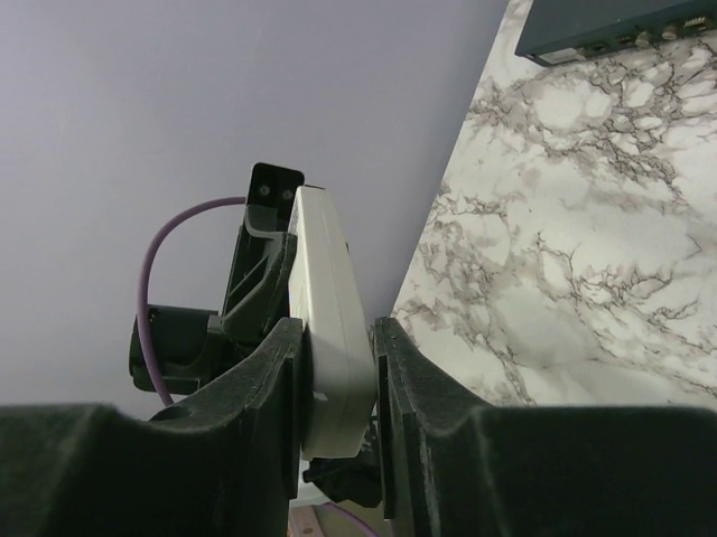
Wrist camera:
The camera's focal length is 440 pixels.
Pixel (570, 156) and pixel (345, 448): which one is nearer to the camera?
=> pixel (345, 448)
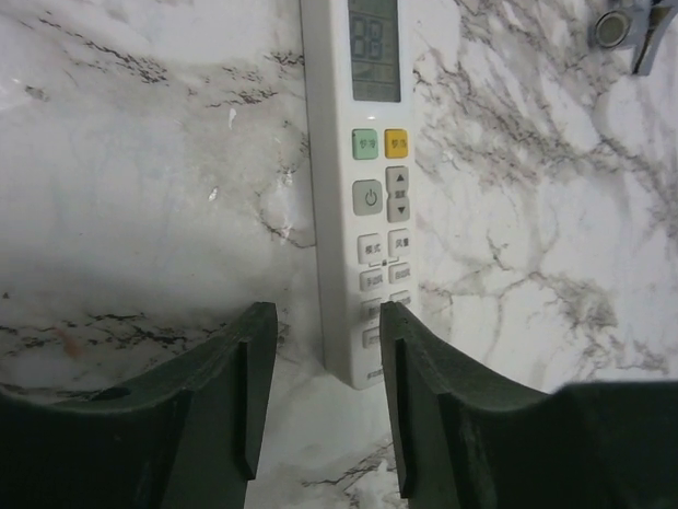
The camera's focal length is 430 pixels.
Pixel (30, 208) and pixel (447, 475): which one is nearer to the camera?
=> pixel (447, 475)
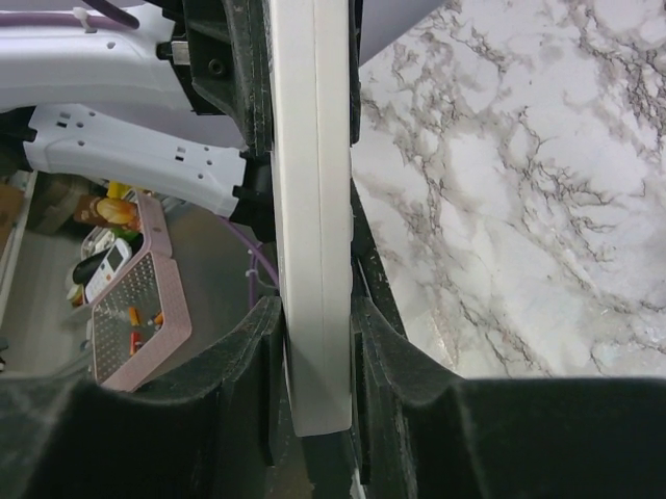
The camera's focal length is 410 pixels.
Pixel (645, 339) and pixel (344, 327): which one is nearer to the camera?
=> pixel (344, 327)
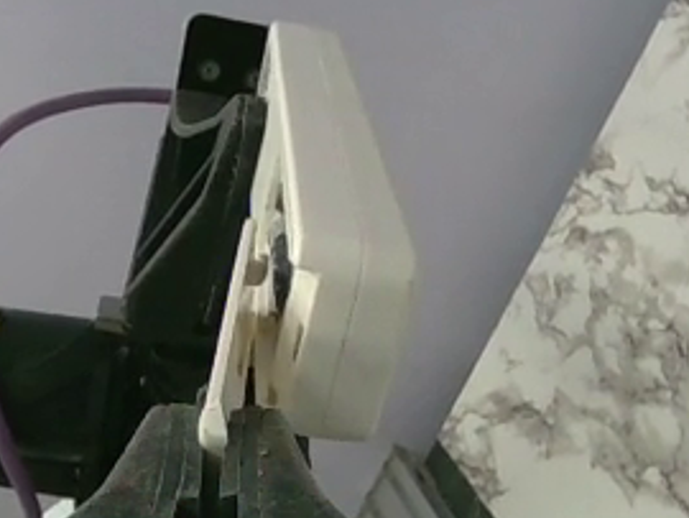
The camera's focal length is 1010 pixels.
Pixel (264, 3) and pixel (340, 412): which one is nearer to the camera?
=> pixel (340, 412)
